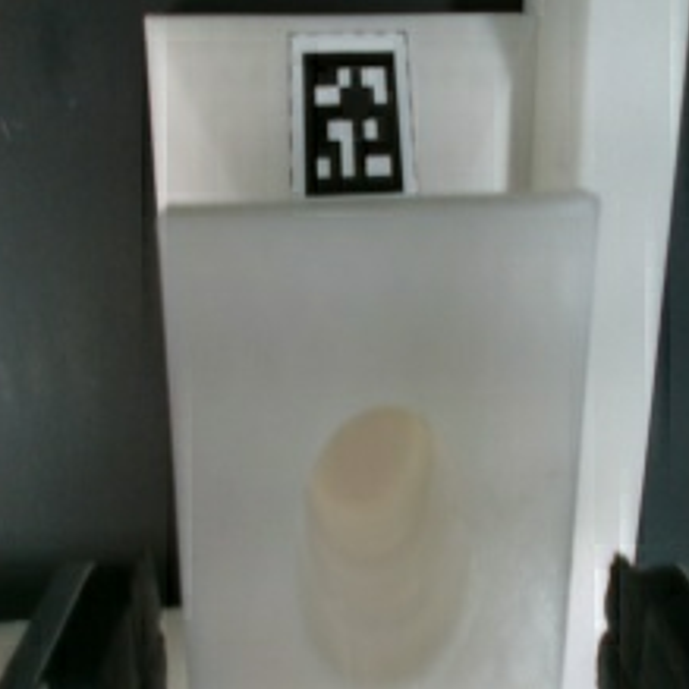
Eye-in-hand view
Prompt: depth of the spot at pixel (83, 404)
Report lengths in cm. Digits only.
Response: 12.7

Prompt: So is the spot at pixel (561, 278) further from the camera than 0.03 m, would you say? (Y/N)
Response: Y.

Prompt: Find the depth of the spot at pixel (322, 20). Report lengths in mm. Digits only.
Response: 108

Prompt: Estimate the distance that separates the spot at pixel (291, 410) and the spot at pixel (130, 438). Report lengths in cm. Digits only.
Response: 8.0

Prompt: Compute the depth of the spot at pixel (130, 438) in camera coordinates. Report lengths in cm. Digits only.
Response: 13.0

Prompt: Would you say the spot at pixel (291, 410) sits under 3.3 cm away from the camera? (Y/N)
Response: N.

